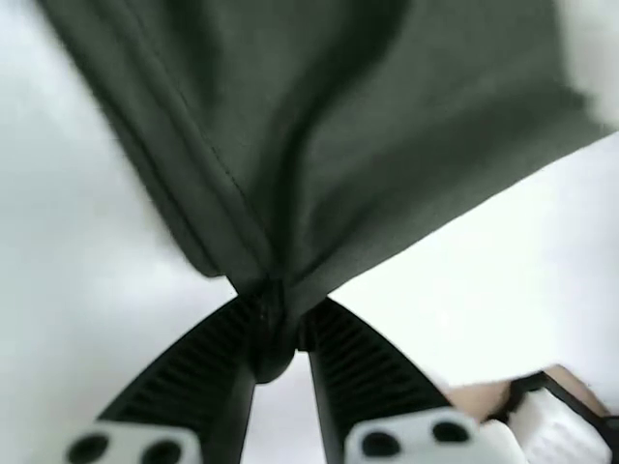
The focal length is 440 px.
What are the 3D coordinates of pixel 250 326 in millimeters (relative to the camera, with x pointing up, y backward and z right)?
(-24, -111, -15)

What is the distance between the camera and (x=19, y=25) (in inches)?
4.85

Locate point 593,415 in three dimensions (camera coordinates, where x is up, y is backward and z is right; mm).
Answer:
(-93, -221, 144)

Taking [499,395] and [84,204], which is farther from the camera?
[499,395]

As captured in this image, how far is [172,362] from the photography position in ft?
0.311

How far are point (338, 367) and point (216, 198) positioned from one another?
0.074 meters

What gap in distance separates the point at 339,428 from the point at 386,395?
1.2 cm

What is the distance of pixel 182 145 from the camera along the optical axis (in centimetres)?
13.8

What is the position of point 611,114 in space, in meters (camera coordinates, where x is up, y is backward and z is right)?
(0.039, -0.144, 0.100)

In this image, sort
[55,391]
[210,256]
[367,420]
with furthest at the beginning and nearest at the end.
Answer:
[55,391]
[210,256]
[367,420]

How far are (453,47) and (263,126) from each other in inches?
2.45

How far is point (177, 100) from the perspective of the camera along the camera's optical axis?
132mm

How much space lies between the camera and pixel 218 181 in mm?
143

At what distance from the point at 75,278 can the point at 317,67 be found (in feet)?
0.380

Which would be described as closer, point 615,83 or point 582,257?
point 615,83

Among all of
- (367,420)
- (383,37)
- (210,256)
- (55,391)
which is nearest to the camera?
(367,420)

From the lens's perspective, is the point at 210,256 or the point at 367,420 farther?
the point at 210,256

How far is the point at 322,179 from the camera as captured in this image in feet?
0.474

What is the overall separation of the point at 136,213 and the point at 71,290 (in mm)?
43

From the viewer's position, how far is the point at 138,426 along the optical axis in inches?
2.98

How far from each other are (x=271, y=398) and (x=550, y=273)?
13.1 centimetres

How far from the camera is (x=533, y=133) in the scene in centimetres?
14.1

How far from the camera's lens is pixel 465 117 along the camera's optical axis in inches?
5.58
